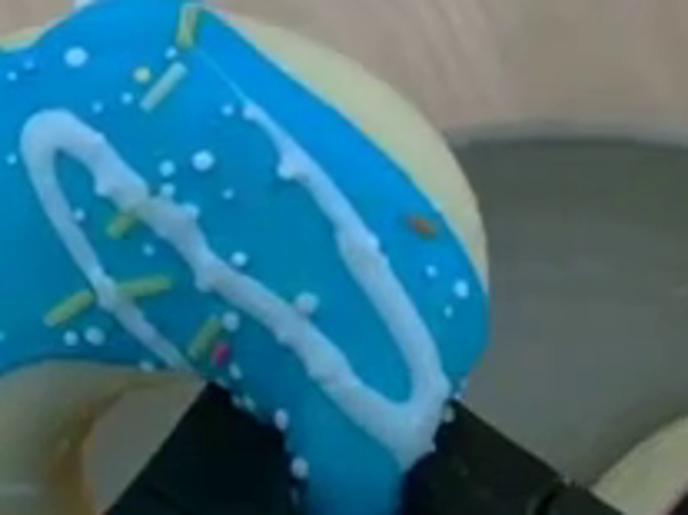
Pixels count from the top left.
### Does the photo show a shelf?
No

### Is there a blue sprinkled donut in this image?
Yes

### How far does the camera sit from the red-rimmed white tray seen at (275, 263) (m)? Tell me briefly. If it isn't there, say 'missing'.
missing

